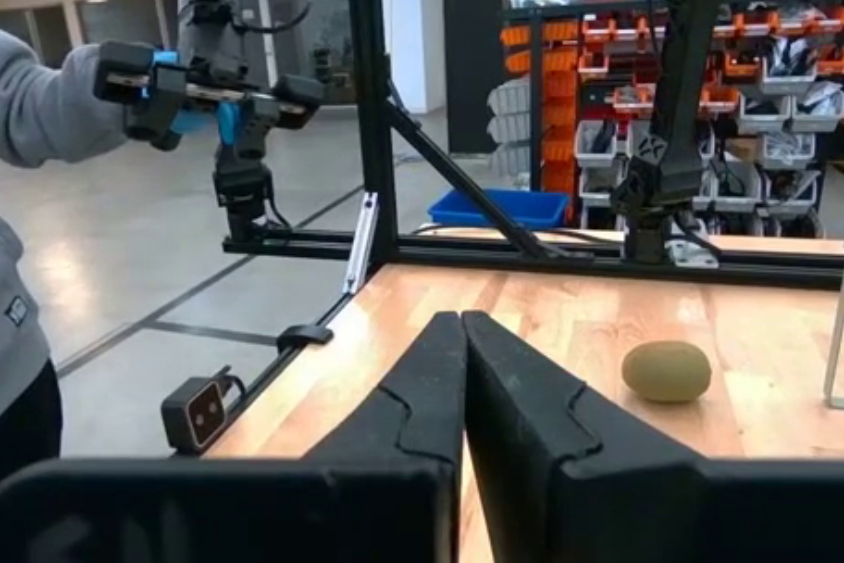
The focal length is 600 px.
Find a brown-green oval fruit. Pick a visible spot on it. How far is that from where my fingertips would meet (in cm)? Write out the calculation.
Where the fingertips would meet: at (458, 332), depth ≈ 10.9 cm
Brown-green oval fruit: at (665, 365), depth ≈ 50.8 cm
Forward = object depth − fingertip depth = 50.8 − 10.9 = 39.9 cm
Right of the fingertips ≈ 21.6 cm
Down from the fingertips ≈ 9.7 cm
Straight-line distance = √(forward² + right² + down²) = √(39.9² + 21.6² + 9.7²) = 46.4 cm
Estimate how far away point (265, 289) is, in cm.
295.0
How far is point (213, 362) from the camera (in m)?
2.31
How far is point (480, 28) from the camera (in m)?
4.82
